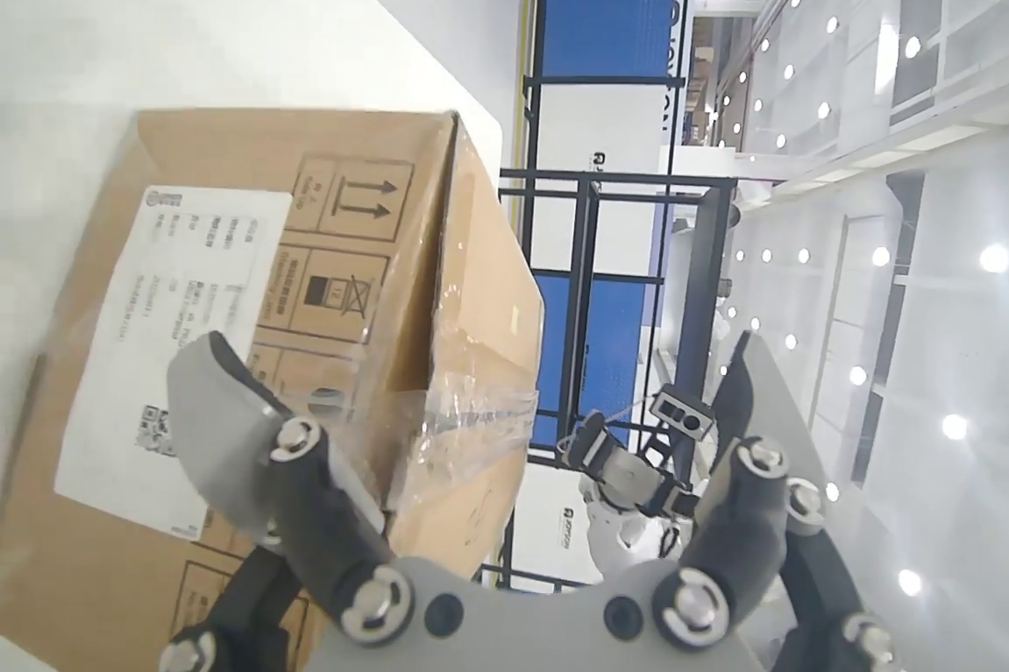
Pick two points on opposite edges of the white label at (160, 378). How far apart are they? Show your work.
True size ≈ 13.0 cm
Endpoints: (123, 518), (212, 189)
Apparent size = sqrt((212 - 123)^2 + (518 - 189)^2) = 341 px
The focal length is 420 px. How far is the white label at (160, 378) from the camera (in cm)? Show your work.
Distance = focal length * true size / apparent size = 420 * 13.0 / 341 = 16.0 cm
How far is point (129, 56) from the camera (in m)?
0.178
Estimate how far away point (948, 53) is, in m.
3.760
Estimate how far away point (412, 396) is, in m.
0.154
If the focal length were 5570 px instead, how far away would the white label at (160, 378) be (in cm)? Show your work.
Distance = focal length * true size / apparent size = 5570 * 13.0 / 341 = 212.3 cm
